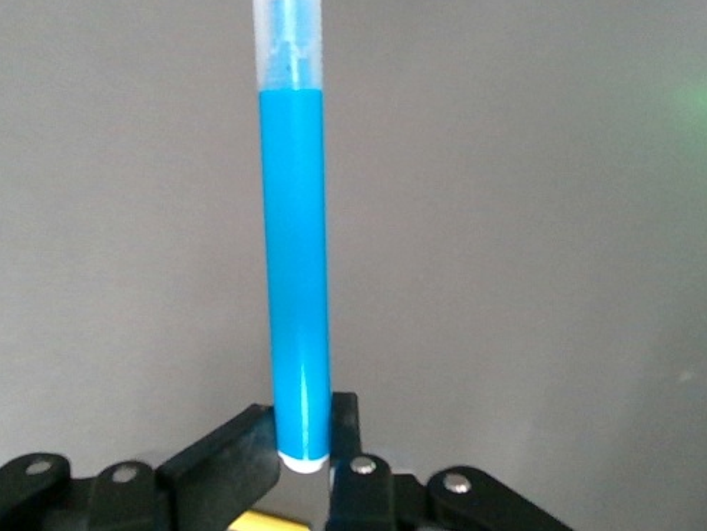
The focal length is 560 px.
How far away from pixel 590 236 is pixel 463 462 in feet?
0.811

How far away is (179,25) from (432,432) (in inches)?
15.97

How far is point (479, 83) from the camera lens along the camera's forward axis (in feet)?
1.440

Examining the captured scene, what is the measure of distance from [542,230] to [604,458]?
0.935 feet

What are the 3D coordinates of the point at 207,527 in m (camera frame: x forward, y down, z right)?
(0.093, 0.044, -0.024)

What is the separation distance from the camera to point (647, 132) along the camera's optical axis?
1.673ft

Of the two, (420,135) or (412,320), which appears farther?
(412,320)

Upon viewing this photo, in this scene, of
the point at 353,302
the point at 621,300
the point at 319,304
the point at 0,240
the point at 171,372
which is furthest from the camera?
the point at 621,300

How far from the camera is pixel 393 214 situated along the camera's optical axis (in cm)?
44.8

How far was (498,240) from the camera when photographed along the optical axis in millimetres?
489

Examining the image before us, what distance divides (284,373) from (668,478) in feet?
2.253

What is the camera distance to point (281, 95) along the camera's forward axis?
0.396 feet

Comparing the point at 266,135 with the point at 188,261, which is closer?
the point at 266,135

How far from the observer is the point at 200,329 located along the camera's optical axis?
421 mm

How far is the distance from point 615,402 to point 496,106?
347 mm

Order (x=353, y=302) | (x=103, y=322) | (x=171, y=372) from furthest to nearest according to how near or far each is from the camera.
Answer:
(x=353, y=302) → (x=171, y=372) → (x=103, y=322)

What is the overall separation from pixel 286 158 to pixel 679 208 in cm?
54.1

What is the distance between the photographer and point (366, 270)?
45.4 centimetres

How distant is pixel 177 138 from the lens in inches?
14.70

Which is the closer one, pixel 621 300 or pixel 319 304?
pixel 319 304

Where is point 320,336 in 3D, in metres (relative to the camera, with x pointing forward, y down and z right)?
(0.138, 0.017, -0.008)

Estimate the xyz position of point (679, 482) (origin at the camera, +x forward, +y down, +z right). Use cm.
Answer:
(67.5, 25.2, 37.8)

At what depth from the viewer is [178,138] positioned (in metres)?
0.374
